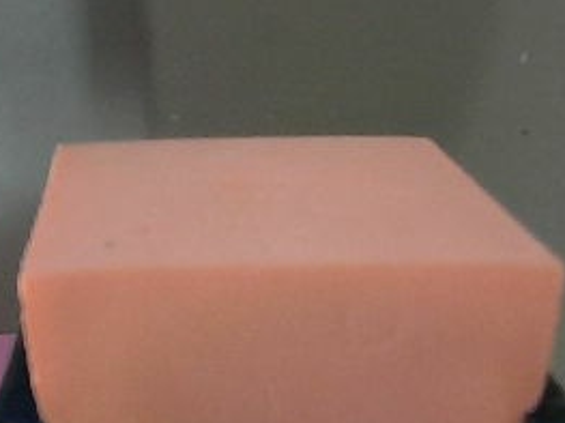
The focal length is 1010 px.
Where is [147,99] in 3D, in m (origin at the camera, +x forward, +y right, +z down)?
(0.221, -0.030, -0.025)

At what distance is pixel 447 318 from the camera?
0.392 ft

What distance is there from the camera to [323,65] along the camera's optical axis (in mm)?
221

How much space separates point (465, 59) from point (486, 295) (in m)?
0.114

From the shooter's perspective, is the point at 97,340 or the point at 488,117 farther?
the point at 488,117

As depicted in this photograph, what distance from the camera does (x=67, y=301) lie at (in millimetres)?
115

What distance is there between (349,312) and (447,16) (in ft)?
0.385

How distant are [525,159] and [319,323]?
0.421 ft

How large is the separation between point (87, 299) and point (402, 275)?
36mm

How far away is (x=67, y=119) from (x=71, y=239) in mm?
104

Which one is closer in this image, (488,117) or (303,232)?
(303,232)

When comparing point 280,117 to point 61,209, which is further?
point 280,117

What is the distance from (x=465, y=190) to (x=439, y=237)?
0.072 feet

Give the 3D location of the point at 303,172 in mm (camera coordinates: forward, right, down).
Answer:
(151, 3, -6)

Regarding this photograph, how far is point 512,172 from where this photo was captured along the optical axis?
0.771 feet

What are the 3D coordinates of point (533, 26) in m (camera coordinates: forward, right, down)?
(0.221, 0.055, -0.040)

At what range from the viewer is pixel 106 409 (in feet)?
0.396

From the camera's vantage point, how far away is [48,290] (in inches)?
4.51

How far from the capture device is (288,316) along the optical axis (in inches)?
4.65

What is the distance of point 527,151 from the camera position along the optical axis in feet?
0.765

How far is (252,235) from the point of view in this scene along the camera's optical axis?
125 mm
